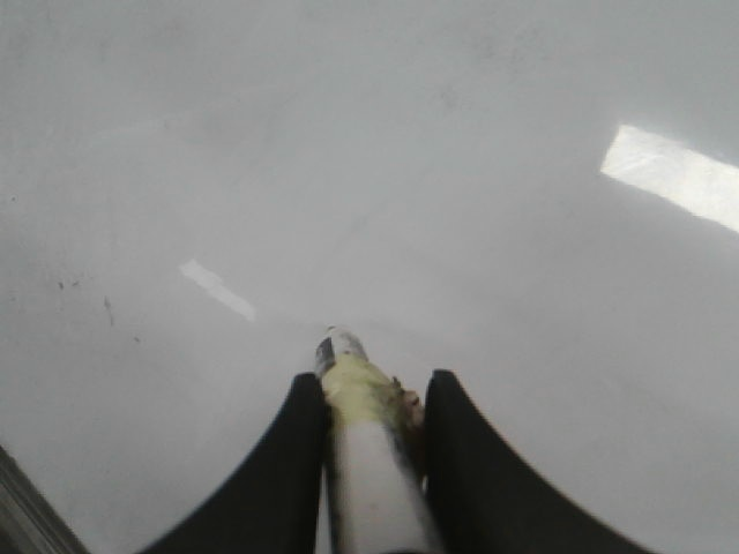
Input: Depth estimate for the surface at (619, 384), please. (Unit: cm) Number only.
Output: 17.5
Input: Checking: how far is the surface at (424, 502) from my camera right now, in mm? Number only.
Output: 74
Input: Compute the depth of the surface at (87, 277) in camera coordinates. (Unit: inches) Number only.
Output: 9.1
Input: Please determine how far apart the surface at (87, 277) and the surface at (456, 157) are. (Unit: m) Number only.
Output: 0.155
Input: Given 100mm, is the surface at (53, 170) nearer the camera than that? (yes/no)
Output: no
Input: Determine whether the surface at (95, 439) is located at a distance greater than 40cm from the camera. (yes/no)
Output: no
